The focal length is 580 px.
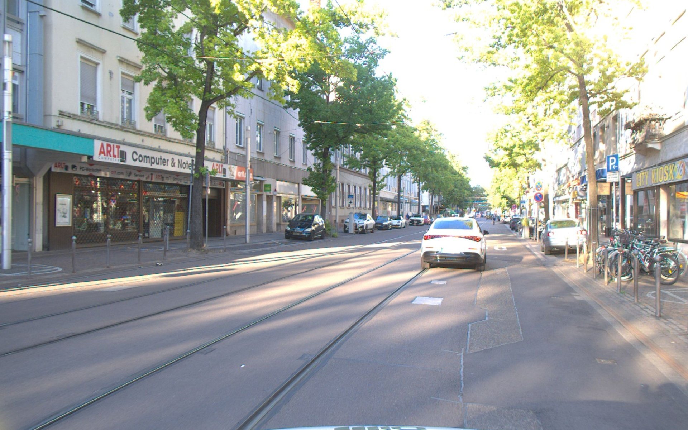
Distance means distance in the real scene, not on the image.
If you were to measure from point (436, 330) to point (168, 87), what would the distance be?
18646mm

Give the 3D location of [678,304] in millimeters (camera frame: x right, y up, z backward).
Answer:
(5834, -1566, -10278)

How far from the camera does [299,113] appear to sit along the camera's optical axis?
42.8 m

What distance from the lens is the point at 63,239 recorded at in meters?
21.8

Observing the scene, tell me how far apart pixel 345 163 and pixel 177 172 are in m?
31.9

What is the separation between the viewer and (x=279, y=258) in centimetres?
2042

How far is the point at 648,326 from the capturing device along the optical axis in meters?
8.54

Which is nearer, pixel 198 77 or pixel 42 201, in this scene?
pixel 42 201

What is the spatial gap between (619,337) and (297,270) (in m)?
9.89

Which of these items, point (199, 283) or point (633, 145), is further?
point (633, 145)

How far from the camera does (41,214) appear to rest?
68.6ft

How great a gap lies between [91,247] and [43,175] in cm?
349

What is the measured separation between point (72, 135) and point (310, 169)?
2452cm

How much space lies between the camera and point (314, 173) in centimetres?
4265

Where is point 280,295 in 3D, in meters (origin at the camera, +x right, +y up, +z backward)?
(-1.32, -1.52, -11.01)

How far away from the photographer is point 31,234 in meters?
20.7

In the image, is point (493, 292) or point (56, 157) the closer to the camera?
point (493, 292)

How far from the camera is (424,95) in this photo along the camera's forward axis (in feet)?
239

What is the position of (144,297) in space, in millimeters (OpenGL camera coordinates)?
(-3827, -1523, -10772)

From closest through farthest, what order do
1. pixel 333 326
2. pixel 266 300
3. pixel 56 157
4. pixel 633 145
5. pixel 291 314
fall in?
1. pixel 333 326
2. pixel 291 314
3. pixel 266 300
4. pixel 56 157
5. pixel 633 145

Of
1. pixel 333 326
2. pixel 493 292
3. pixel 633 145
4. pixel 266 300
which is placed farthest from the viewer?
pixel 633 145

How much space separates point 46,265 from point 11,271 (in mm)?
1339

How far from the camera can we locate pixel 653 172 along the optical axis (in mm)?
25747
